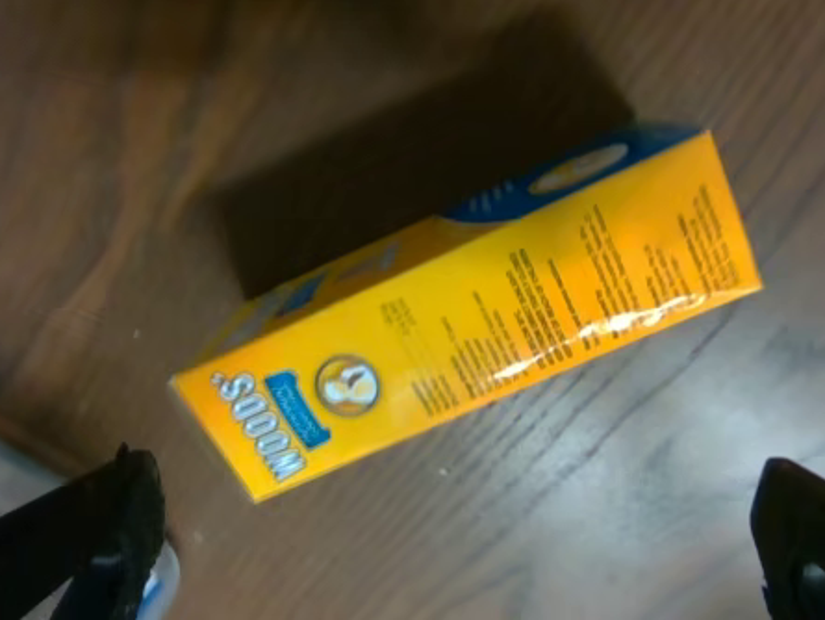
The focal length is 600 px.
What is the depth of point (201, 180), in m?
0.193
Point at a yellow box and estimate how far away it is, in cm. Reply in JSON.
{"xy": [586, 255], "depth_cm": 13.6}
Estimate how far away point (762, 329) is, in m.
0.201
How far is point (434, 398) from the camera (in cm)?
14.9
